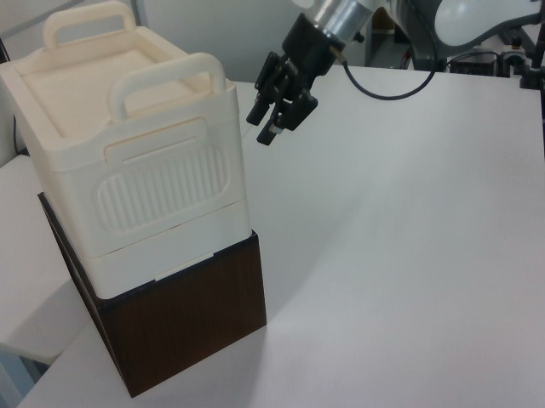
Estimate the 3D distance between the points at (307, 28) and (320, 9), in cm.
3.1
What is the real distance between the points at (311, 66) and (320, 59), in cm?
1.5
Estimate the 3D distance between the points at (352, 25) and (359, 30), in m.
0.019
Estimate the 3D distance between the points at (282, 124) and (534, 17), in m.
0.334
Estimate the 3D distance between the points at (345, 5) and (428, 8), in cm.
10.8
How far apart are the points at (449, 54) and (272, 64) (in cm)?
25.8
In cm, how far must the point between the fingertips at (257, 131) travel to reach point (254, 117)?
2.7
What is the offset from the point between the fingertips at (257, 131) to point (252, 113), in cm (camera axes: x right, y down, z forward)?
-0.8, -2.8, 0.7
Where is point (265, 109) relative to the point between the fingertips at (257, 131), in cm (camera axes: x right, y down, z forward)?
1.1, -3.5, 1.0
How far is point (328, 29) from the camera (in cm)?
66.2
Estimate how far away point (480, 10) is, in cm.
58.6
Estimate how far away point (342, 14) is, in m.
0.652
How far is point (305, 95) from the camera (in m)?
0.687
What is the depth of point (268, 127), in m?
0.744
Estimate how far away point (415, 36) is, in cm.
61.7
